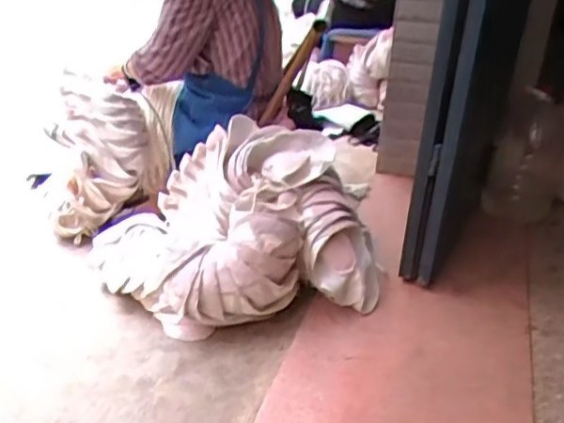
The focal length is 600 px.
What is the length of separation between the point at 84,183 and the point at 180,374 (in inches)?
24.61

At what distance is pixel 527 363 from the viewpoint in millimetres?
1336

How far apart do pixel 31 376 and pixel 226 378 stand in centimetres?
40.8

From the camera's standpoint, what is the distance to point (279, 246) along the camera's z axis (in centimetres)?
133.9

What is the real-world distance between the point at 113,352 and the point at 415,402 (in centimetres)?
67.6

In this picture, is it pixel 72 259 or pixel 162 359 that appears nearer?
pixel 162 359

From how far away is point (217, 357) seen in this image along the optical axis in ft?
4.45

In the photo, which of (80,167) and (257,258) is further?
(80,167)

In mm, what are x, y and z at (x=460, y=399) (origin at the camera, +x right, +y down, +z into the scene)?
(364, 386, 1226)

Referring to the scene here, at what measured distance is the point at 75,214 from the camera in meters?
1.76

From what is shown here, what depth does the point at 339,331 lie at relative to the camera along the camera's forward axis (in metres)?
1.43

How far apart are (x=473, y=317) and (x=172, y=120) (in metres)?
1.00

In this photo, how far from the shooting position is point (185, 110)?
69.45 inches

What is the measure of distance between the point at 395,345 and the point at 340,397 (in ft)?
0.73

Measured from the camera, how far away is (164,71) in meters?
1.71

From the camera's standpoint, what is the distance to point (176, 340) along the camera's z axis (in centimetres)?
139.7

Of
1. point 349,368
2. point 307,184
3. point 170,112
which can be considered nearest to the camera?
point 349,368

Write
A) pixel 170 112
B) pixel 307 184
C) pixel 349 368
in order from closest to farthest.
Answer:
1. pixel 349 368
2. pixel 307 184
3. pixel 170 112

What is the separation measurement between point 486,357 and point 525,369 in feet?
0.28

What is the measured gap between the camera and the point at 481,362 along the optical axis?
1.34m

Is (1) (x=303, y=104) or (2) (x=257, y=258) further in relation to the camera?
(1) (x=303, y=104)

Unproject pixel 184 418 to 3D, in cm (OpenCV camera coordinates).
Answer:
(-19.1, 40.7, 117.7)

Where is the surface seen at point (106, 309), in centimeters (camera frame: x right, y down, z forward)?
(-45.6, 25.5, 155.8)
